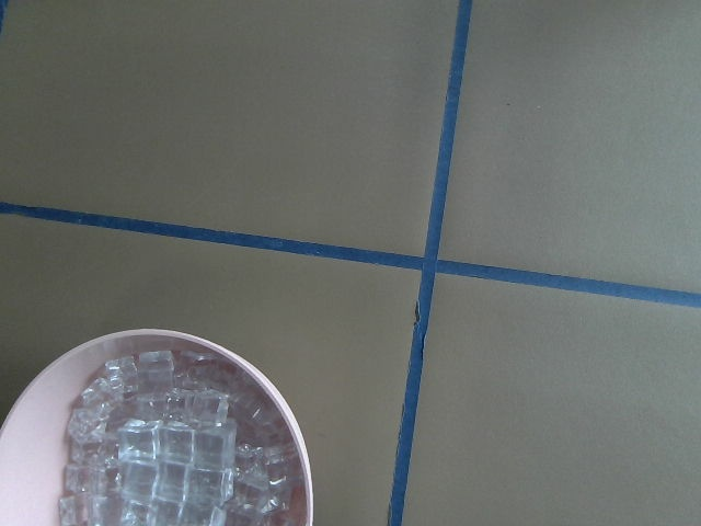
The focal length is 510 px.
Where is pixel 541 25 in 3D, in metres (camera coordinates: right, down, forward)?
(0.150, -0.186, 0.399)

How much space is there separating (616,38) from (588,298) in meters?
0.20

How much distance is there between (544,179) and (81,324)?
387 millimetres

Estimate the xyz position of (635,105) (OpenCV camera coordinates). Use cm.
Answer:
(21.7, -11.9, 38.6)

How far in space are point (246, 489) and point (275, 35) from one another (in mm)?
348

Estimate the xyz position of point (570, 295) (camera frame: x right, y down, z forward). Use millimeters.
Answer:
(163, 25, 378)

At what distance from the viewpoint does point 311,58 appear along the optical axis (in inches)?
16.33

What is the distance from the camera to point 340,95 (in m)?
0.41

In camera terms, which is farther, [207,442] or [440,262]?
[440,262]

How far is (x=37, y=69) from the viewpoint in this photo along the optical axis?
0.44m

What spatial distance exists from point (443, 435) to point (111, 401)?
0.783 feet

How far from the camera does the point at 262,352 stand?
15.59 inches

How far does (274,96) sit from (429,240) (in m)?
0.17

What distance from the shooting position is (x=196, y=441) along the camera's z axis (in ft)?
1.10

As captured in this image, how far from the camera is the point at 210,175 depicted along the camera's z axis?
414mm

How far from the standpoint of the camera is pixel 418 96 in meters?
0.40

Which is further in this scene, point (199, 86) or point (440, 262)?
point (199, 86)

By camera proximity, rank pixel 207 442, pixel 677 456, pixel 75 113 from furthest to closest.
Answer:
pixel 75 113
pixel 677 456
pixel 207 442

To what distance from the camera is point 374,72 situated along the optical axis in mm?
408

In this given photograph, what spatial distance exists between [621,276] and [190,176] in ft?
1.13

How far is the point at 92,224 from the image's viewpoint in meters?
0.42

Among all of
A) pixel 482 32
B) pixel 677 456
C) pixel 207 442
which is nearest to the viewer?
pixel 207 442
